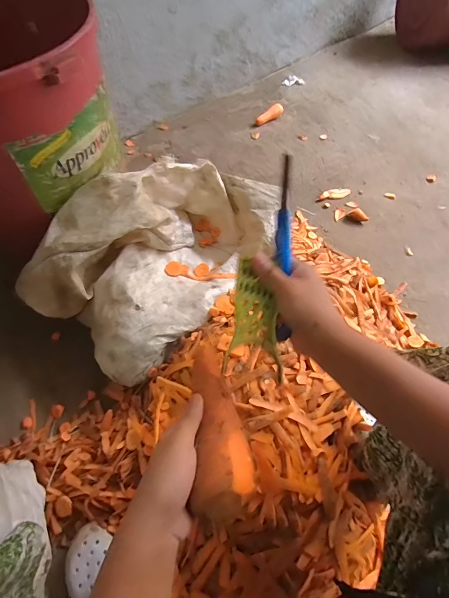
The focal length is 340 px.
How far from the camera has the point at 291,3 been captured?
4.643 ft

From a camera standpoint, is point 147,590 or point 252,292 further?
point 252,292

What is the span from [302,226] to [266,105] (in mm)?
702

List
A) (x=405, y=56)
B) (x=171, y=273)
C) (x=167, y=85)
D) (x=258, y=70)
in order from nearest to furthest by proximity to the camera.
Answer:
1. (x=171, y=273)
2. (x=167, y=85)
3. (x=258, y=70)
4. (x=405, y=56)

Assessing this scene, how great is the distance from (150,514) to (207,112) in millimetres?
1451

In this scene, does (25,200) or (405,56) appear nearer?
(25,200)

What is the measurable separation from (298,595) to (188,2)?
1554 millimetres

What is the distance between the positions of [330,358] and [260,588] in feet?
1.471

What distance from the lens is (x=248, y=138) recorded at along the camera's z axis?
1267mm

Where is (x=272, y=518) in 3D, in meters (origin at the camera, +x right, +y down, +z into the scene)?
(0.070, 0.318, 0.492)

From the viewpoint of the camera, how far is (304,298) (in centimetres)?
30.1

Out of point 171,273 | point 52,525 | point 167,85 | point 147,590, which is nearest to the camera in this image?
point 147,590

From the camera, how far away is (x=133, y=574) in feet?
0.765

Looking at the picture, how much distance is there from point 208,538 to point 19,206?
720mm

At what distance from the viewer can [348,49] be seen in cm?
180.5

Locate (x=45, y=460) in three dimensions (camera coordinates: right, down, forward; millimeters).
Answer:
(-353, 318, 671)

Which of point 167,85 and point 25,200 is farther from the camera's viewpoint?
point 167,85

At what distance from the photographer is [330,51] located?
1.714m

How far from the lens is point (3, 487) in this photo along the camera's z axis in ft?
1.747

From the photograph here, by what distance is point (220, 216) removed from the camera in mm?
891

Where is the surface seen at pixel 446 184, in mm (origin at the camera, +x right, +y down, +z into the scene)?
(757, -391, 1160)

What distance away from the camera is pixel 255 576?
52.0 cm

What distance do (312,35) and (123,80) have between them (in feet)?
3.321
